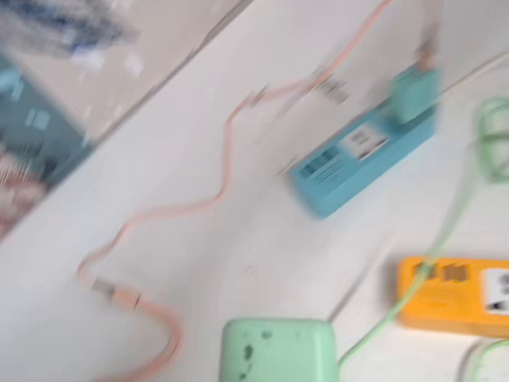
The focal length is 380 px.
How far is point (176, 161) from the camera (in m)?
0.46
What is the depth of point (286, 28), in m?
0.53
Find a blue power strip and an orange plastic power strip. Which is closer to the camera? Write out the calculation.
Blue power strip: at (374, 142), depth ≈ 36.7 cm
Orange plastic power strip: at (489, 297), depth ≈ 28.0 cm
Depths: 28.0 < 36.7
Answer: orange plastic power strip
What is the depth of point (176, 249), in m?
0.40
